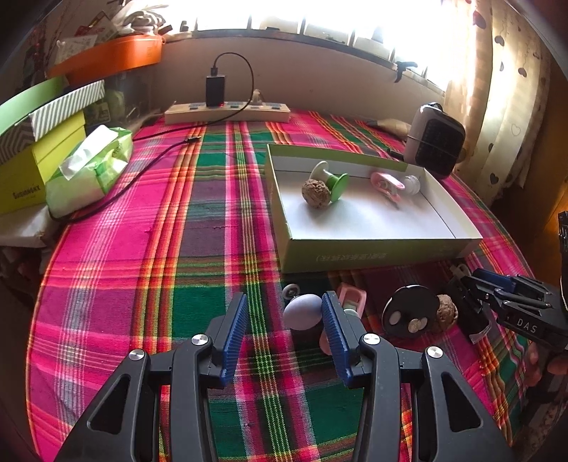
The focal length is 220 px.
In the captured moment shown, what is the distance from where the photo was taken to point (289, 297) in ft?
0.47

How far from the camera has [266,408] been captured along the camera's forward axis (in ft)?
0.32

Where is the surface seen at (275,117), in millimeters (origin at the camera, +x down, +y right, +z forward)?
(-246, -17, 385)

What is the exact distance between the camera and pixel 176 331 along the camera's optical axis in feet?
0.39

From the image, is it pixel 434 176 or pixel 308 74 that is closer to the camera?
pixel 434 176

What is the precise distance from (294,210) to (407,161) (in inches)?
11.41

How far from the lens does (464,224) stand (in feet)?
0.69

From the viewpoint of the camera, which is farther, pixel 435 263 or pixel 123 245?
pixel 435 263

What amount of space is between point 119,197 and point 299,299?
0.716 ft

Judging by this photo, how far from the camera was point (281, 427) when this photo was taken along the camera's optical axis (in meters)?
0.09

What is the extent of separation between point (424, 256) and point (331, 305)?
0.417 feet

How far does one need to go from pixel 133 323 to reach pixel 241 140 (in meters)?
0.29

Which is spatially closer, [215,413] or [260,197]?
[215,413]

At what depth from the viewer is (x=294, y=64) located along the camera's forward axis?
1.416 feet

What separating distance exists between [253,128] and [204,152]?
0.417 ft

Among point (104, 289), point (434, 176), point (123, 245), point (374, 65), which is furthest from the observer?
point (374, 65)

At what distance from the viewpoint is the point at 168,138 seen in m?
0.29

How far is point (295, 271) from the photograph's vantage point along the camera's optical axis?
15.7 cm

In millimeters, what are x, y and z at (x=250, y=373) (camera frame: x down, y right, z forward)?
(76, -20, 110)

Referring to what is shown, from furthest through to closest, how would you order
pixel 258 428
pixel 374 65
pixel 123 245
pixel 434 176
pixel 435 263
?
pixel 374 65 → pixel 434 176 → pixel 435 263 → pixel 123 245 → pixel 258 428

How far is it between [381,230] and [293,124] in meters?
0.30

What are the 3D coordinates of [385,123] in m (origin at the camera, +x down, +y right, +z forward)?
(-0.328, 0.280, 0.496)

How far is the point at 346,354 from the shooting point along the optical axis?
7.2 centimetres
